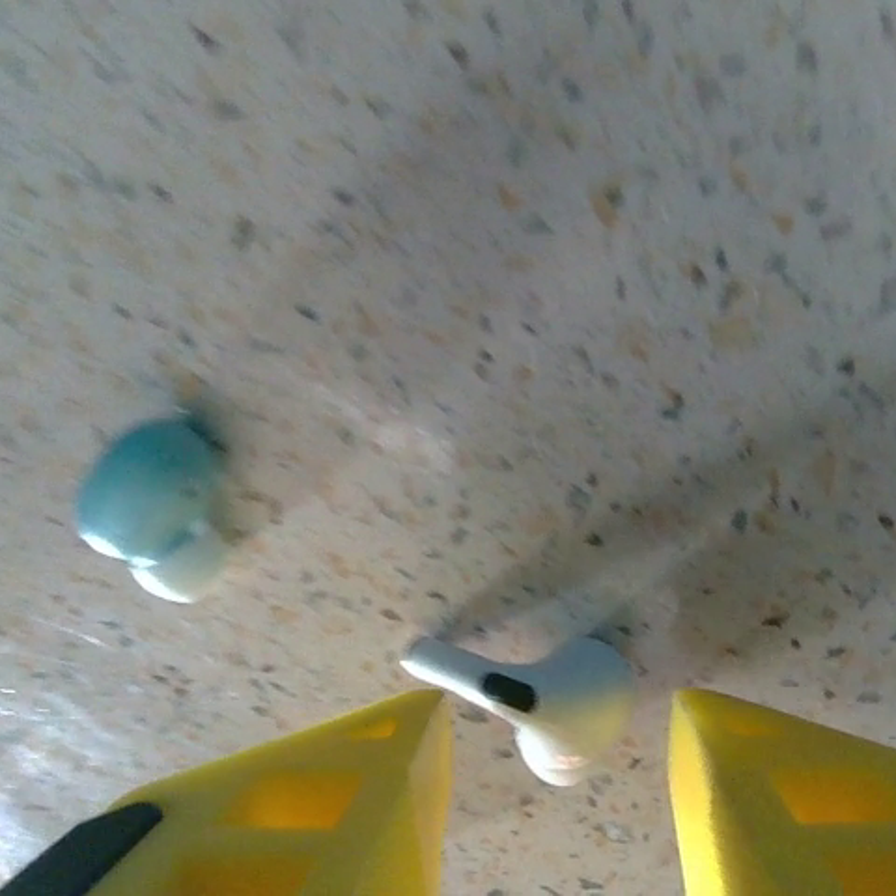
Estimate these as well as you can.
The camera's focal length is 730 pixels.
Can you estimate how wide the light blue earbud at (x=150, y=508) actually is?

Approximately 2.1 cm.

What's the distance between the light blue earbud at (x=150, y=508) and the white stemmed earbud at (x=574, y=687)?

Approximately 6.2 cm.

